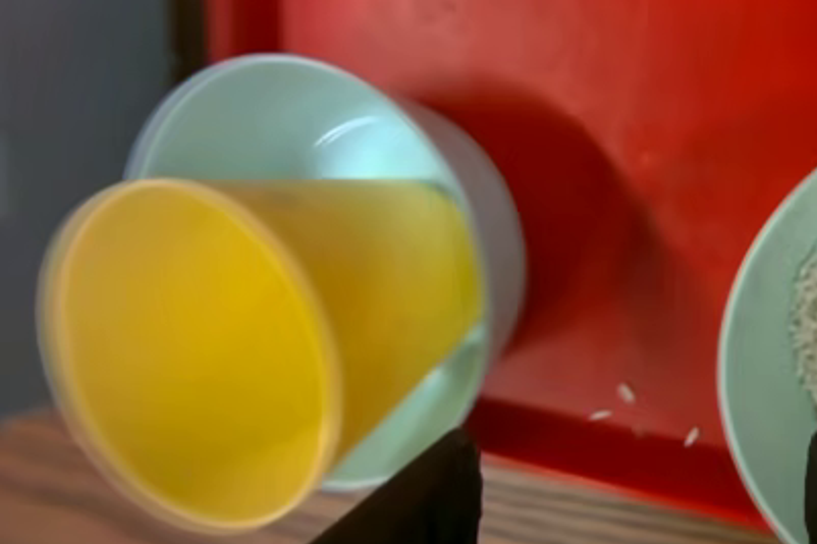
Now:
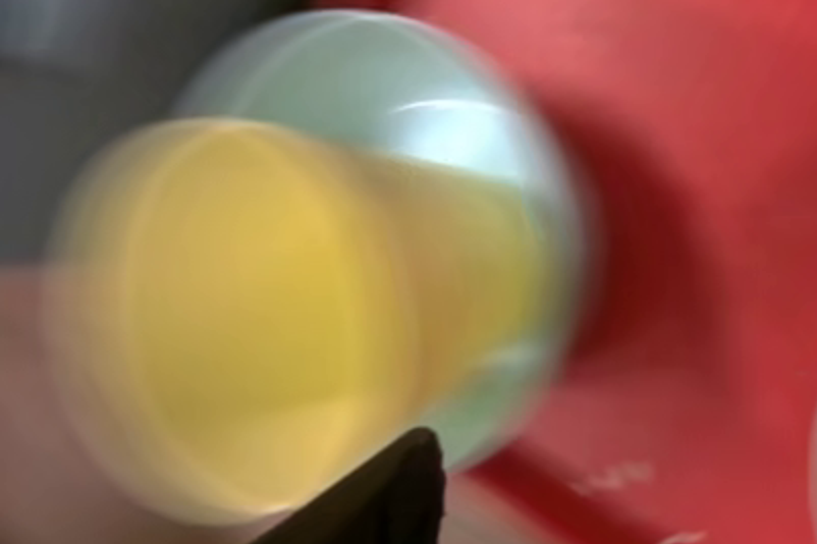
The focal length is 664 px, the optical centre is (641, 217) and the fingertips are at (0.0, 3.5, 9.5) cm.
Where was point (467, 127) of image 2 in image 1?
[383, 138]
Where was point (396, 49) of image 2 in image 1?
[291, 84]
